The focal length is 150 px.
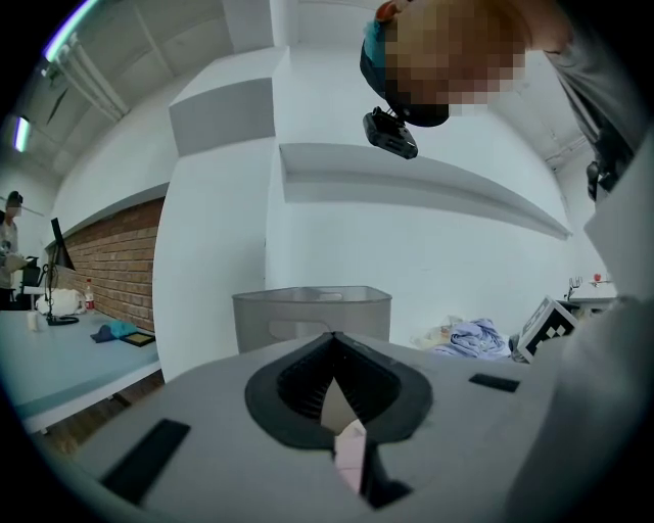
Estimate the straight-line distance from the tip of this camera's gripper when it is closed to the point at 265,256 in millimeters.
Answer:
295

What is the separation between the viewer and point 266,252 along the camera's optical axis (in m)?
0.354

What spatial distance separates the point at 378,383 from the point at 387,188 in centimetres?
70.7

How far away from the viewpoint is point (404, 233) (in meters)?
0.597

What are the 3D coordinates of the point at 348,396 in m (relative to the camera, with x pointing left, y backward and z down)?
(-0.014, -0.086, 0.096)

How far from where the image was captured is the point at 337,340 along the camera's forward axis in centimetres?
9.6

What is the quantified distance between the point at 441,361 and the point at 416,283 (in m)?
0.598

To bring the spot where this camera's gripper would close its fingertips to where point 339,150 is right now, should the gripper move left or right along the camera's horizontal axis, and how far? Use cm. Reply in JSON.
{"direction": "right", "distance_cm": 2.9}

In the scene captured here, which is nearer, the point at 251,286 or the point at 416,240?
the point at 251,286

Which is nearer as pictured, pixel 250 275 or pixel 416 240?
pixel 250 275

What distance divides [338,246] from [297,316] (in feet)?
1.341

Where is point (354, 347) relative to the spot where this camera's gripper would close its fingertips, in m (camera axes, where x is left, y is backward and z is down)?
(-0.007, 0.027, -0.001)

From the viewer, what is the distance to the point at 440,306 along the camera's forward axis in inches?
22.67

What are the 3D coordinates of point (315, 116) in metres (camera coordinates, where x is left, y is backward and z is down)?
(0.054, -0.458, -0.541)

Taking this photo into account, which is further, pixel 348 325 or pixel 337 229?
pixel 337 229

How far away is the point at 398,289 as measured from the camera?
22.32 inches

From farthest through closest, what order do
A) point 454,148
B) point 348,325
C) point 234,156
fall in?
point 454,148 → point 234,156 → point 348,325

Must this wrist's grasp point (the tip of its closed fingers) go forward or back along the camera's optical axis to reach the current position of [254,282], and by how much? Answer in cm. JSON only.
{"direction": "forward", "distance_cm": 23.0}

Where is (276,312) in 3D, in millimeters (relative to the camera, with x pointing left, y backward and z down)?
(68, -186, 67)

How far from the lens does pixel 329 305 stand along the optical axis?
0.591 ft

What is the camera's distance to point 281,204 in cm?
50.8

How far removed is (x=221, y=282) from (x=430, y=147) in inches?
34.94

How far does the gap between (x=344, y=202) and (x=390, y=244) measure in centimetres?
24.7

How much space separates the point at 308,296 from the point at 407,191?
619 mm

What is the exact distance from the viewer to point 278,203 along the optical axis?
0.469 metres

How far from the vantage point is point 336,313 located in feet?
0.587

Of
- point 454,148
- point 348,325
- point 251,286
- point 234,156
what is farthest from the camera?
point 454,148
